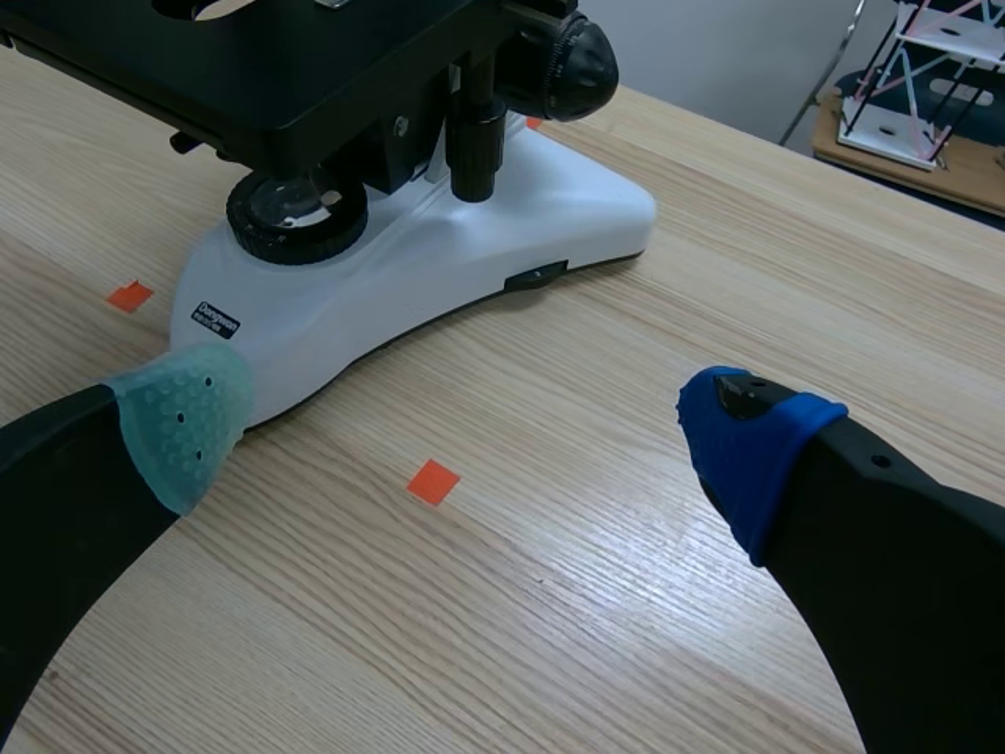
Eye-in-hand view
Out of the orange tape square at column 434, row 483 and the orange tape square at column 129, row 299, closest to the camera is the orange tape square at column 434, row 483.
